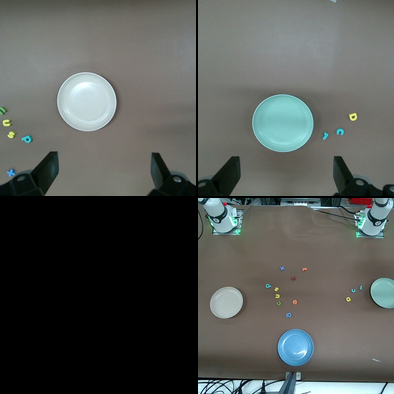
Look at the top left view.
Question: my fingertips and the beige plate near <87, 102>: how far apart? Answer in cm.
Answer: 39.6

